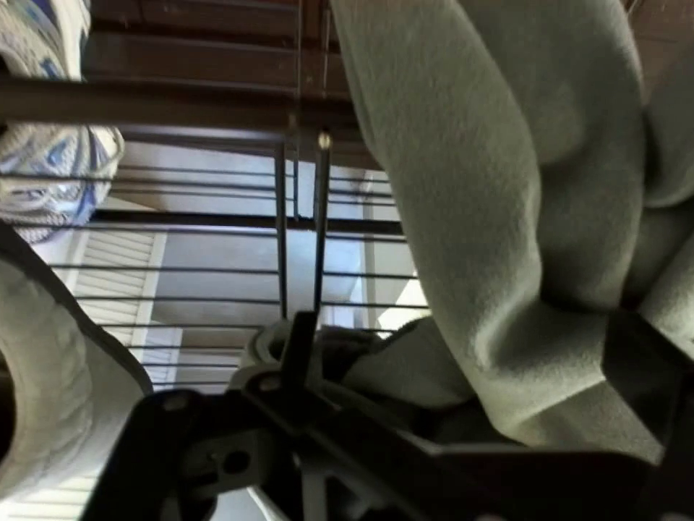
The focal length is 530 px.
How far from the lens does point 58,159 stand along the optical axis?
315 mm

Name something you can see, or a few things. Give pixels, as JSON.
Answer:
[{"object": "top rack", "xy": [225, 298]}, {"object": "grey cloth", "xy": [478, 188]}]

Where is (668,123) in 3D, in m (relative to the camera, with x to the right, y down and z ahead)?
(0.093, -0.040, 0.151)

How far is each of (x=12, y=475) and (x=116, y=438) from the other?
0.067 meters

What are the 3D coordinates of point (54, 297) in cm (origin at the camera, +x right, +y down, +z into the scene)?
(-12.4, 1.6, 23.0)

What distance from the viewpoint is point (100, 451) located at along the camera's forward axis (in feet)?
0.995

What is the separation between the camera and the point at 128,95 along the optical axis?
0.168 metres

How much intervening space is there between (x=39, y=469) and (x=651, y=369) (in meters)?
0.267

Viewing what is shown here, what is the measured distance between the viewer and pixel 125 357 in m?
0.315

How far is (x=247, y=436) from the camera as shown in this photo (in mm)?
113

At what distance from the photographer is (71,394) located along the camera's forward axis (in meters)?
0.248

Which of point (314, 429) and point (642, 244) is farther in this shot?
point (642, 244)

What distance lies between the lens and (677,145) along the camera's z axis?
0.488ft

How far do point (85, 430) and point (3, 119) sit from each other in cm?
16.9

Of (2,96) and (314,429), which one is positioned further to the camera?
(2,96)

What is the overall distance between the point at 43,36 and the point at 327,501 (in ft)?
0.907

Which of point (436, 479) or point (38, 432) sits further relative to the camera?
point (38, 432)

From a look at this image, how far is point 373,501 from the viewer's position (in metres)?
0.080
